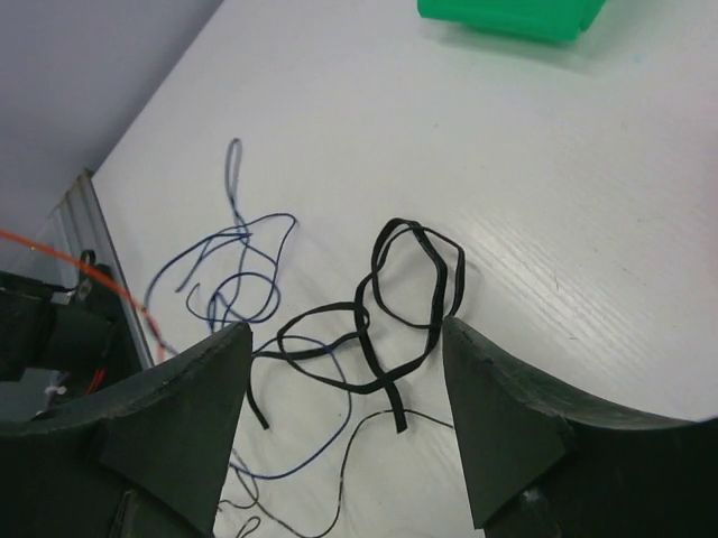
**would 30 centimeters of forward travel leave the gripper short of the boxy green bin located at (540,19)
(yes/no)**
No

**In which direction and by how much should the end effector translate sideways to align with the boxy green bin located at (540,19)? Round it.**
Right: 11 centimeters

